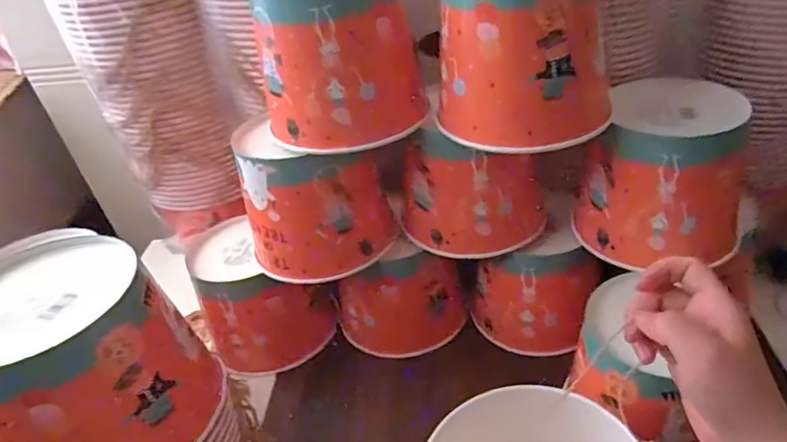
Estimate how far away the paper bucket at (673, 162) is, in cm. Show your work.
Edge pixels: (642, 78), (642, 269)
Actual size ~ 18.6 cm
Size in pixels = 269 - 78 = 191 px
Focal length ~ 560 px
Depth = focal length * actual size / size in pixels = 560 * 18.6 / 191 = 54.5 cm
